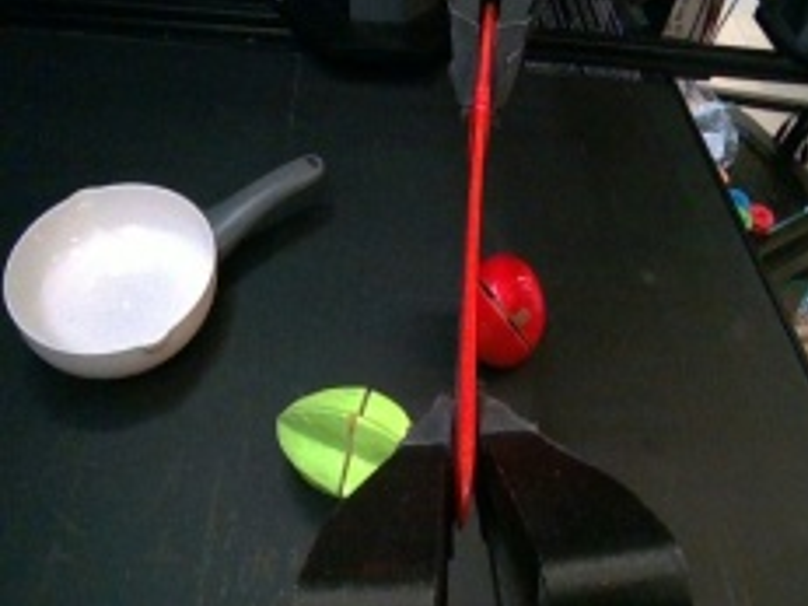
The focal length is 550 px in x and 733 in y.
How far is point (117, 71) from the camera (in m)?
0.479
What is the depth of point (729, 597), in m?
0.301
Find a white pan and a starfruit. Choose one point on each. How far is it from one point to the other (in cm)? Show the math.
White pan: pixel (106, 267), depth ≈ 35.7 cm
Starfruit: pixel (344, 429), depth ≈ 28.0 cm
Gap across the image ≈ 18.5 cm
Depth gap = 35.7 − 28.0 = 7.7 cm
Total distance = √(gap across the image² + depth gap²) = √(18.5² + 7.7²) = 20.0 cm
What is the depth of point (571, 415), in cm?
34.9
